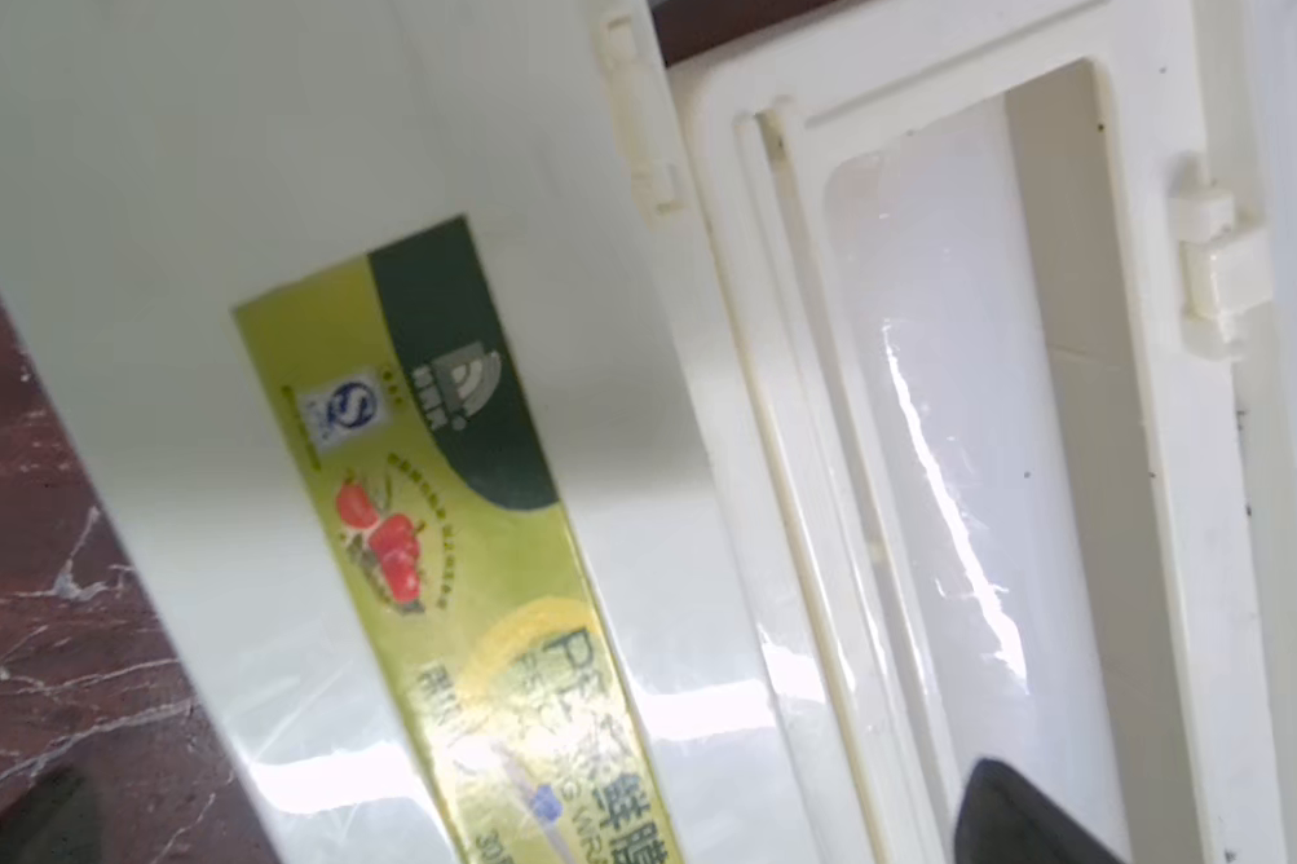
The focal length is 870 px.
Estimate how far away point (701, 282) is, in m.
0.13
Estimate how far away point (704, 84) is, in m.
0.13
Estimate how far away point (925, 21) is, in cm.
13.3
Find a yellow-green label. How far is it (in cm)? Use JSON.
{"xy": [362, 342], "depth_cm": 10.7}
